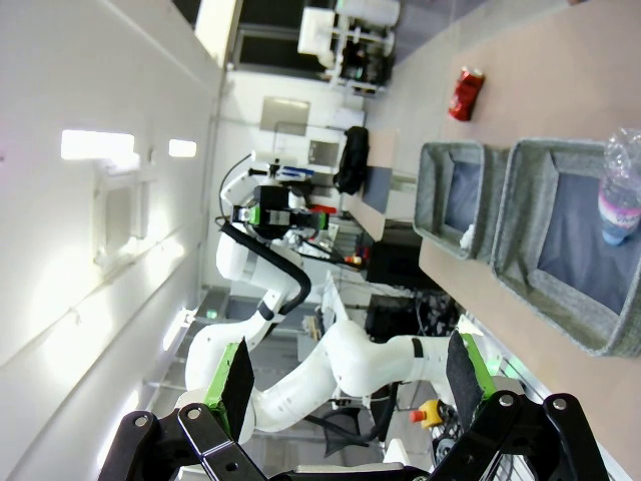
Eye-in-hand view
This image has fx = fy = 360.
Prompt: Between point [92, 333] and point [354, 384], what's closest to the camera?
Response: point [354, 384]

Prompt: Check: point [149, 132] nearer than 600 centimetres to camera?
Response: yes

Prompt: the depth at point [528, 203]? Roughly is fine. Say it as you would aloud.
Response: fifty-one centimetres

Prompt: What is the depth value of point [196, 185]? Roughly is fine. Say it as you would aloud.
Response: four hundred sixty-seven centimetres

Prompt: If you stretched a string from point [605, 89] straight to point [354, 384], how long would it be? Roughly is fine. Say it as you would aloud.
Response: seventy-one centimetres

Prompt: Report the point-to-point distance between point [571, 144] and point [528, 203]. Roughly is fine. Say it as you would aloud.
Response: fifteen centimetres

Prompt: Guess how far point [605, 89] is from the lens. Roughly is fine. Say it as you would aloud.
Response: thirty-six centimetres

Prompt: Please tell me the depth of point [571, 144] as seen from the camera. Roughly is fine. Say it as you would aloud.
Response: thirty-seven centimetres

